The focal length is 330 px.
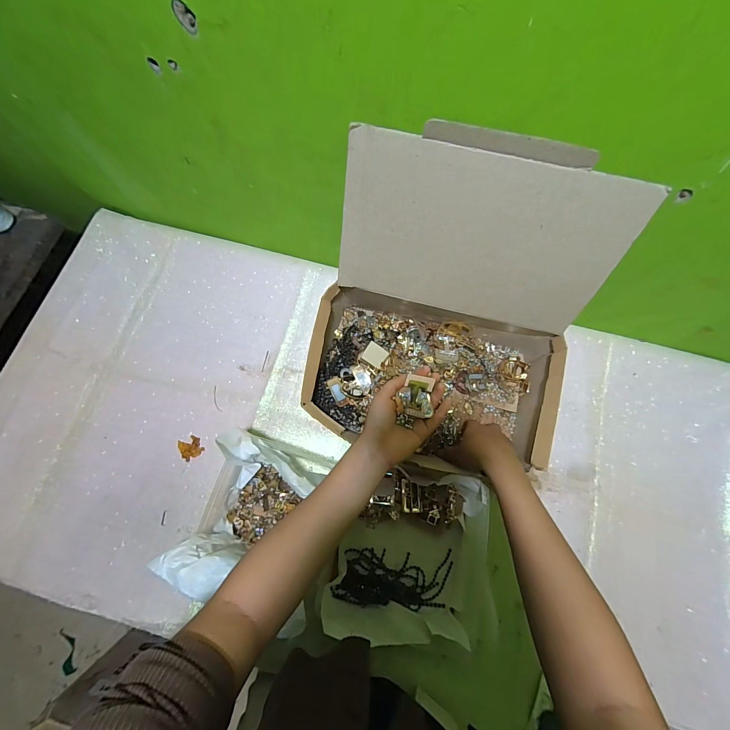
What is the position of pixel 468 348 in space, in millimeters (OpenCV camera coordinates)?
(169, -27, 538)

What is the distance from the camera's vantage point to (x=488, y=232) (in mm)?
375

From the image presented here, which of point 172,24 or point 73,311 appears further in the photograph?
point 73,311

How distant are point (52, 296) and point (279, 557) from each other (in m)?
0.608

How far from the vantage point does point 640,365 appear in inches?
21.09

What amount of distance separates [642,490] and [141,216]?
3.130ft

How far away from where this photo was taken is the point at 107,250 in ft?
1.938

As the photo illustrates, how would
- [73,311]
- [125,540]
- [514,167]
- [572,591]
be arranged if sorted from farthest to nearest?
1. [73,311]
2. [125,540]
3. [514,167]
4. [572,591]

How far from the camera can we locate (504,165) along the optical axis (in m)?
0.326

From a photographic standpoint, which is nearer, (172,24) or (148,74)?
(172,24)

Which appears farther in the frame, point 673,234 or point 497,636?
point 497,636

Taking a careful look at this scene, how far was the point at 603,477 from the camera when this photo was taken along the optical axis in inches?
19.51

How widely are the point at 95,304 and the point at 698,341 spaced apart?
0.990 meters

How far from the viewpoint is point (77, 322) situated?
1.843ft

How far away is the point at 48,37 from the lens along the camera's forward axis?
343mm

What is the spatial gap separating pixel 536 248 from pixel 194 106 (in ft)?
1.362

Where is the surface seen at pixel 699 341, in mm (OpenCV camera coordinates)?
(522, -36, 515)

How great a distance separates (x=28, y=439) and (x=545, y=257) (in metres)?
0.782

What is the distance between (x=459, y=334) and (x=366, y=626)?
16.52 inches

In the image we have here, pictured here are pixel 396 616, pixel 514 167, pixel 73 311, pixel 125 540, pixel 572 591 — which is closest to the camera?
pixel 572 591

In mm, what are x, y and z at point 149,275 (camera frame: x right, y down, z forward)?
(-385, -160, 589)

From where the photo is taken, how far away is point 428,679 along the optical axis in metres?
0.430

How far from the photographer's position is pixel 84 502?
0.493m
